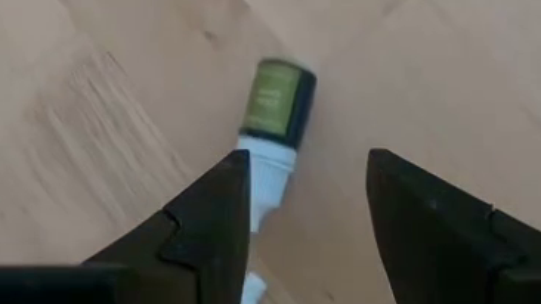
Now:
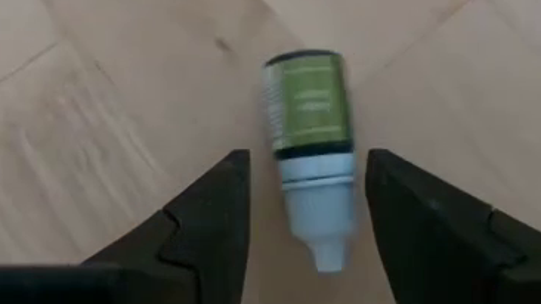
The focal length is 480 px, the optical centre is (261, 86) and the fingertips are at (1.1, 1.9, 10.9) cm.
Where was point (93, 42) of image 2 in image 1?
[105, 34]
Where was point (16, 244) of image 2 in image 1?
[50, 196]
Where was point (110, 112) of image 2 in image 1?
[120, 91]
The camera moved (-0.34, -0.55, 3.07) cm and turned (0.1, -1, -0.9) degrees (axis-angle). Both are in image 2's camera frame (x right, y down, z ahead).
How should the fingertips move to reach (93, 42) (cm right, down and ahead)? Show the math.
Match in image 1: (105, 34)
Lens distortion: small
Without the rotation = (105, 34) rotated by (-0.1, 1, 0.9) degrees = (115, 33)
Parallax in x = 115 - 93 = 22 px
Pixels from centre = 115 - 261 = -146 px
Depth = (focal length × move right - pixels from centre × move ahead) / parallax = (480 × (-0.34) - (-146) × 3.07) / 22 = (-163.2 - (-448.22)) / 22 = 285.02 / 22 = 13.0 cm
Right of the camera = (x - centre x) × depth / focal length = (93 - 261) × 13.0 / 480 = -4.5 cm
Down from the camera = (y - centre y) × depth / focal length = (42 - 86) × 13.0 / 480 = -1.2 cm
Offset = (right, down, depth) - fingertips = (-4.5, -1.2, 13.0) - (1.1, 1.9, 10.9) = (-5.6, -3.1, 2.1) cm
Between the fingers? no
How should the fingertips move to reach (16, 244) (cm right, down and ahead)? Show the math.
Match in image 1: (50, 196)
Lens distortion: small
Without the rotation = (50, 196) rotated by (-0.1, 1, 0.9) degrees = (58, 193)
Parallax in y = 193 - 244 = -51 px
Pixels from centre = 193 - 86 = 107 px
Depth = (focal length × move down - pixels from centre × move ahead) / parallax = (480 × (-0.55) - 107 × 3.07) / (-51) = (-264 - 328.49) / (-51) = -592.49 / (-51) = 11.6 cm
Right of the camera = (x - centre x) × depth / focal length = (16 - 261) × 11.6 / 480 = -5.9 cm
Down from the camera = (y - centre y) × depth / focal length = (244 - 86) × 11.6 / 480 = 3.8 cm
Offset = (right, down, depth) - fingertips = (-5.9, 3.8, 11.6) - (1.1, 1.9, 10.9) = (-7.0, 1.9, 0.7) cm
Between the fingers? no
